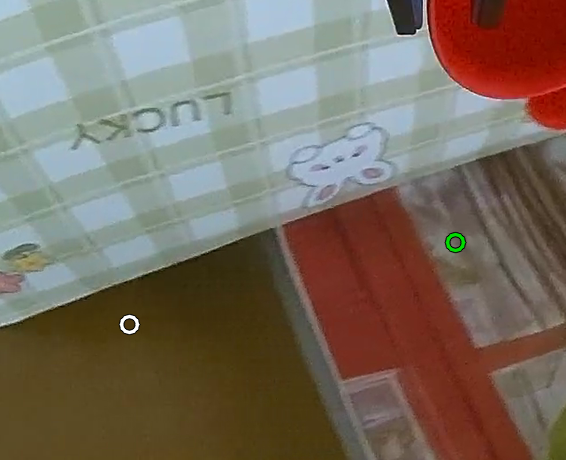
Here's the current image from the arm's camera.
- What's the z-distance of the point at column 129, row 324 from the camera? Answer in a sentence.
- That's 21.9 inches.
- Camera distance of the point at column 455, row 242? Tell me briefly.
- Approximately 20.9 inches.
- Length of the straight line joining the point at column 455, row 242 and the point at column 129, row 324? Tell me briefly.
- Somewhere around 11.2 inches.
